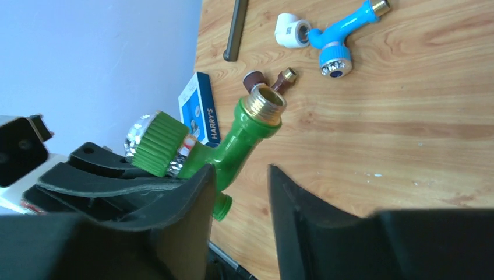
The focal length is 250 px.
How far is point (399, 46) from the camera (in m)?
0.28
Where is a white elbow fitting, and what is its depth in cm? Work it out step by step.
Position in the image: (292, 29)
Opposite edges: (290, 48), (294, 15)
Size in the image = √((294 - 290)² + (48 - 15)²) = 33 px
Physical size ≈ 5.0 cm
Distance = focal length × physical size / size in the image = 250 × 5.0 / 33 = 37.9 cm
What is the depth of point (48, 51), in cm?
54.2
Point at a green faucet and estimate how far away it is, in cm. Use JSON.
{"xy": [165, 151], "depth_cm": 14.5}
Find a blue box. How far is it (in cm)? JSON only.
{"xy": [196, 102], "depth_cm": 59.0}
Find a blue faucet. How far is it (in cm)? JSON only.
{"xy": [326, 41], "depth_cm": 32.6}
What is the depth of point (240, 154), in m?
0.15
